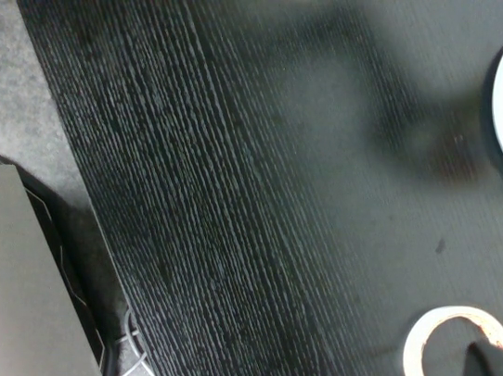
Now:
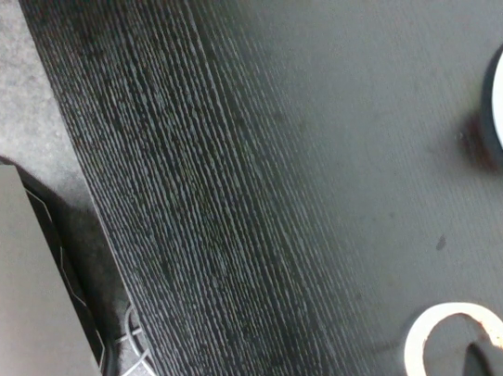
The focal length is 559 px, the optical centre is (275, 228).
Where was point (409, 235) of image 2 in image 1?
[409, 238]
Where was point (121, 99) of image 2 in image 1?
[119, 100]
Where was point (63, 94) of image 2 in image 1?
[61, 94]
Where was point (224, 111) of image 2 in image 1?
[222, 113]
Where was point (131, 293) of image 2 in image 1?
[128, 295]
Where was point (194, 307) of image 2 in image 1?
[192, 309]
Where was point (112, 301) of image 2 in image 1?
[112, 302]
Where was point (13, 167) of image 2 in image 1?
[13, 166]
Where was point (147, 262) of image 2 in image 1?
[144, 264]
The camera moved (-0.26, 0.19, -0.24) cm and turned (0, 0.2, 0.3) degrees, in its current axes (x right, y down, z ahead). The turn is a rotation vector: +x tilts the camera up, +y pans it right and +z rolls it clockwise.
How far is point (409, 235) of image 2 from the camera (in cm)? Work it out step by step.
Match in image 1: (409, 238)
Lens distortion: small
With the camera's turn undone = (409, 238) rotated by (0, -0.2, -0.3) degrees = (407, 237)
Disparity in x = 407 − 409 = -2 px, too small to triangulate
Depth ≈ 48.7 cm
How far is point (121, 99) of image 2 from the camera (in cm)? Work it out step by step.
Match in image 1: (119, 100)
Lens distortion: small
With the camera's turn undone = (119, 100) rotated by (0, -0.2, -0.3) degrees = (116, 101)
Disparity in x = 116 − 121 = -5 px, too small to triangulate
Depth ≈ 44.1 cm
